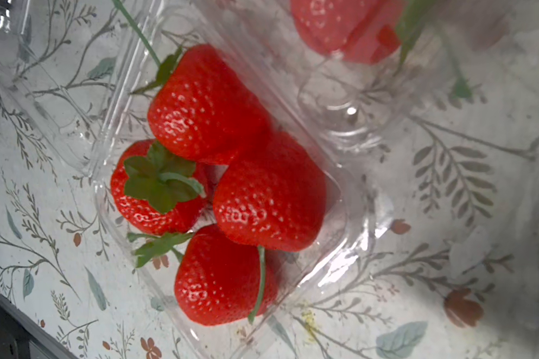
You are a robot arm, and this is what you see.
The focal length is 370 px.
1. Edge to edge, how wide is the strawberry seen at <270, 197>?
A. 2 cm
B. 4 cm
B
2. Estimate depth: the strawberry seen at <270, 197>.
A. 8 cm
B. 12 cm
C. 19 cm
B
